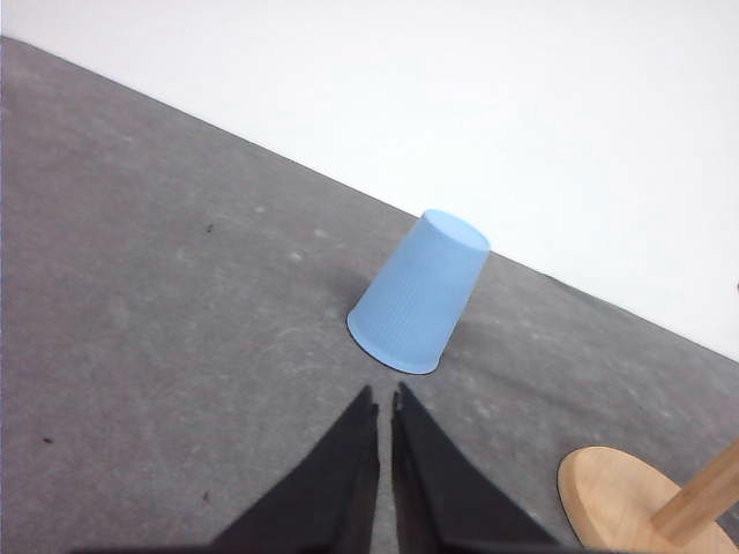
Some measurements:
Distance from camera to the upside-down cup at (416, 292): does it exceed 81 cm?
No.

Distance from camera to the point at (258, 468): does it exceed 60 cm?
No.

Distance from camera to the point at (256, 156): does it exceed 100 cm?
No.

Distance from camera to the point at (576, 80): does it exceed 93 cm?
No.

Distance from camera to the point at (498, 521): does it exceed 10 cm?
No.

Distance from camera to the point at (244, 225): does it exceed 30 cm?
Yes.

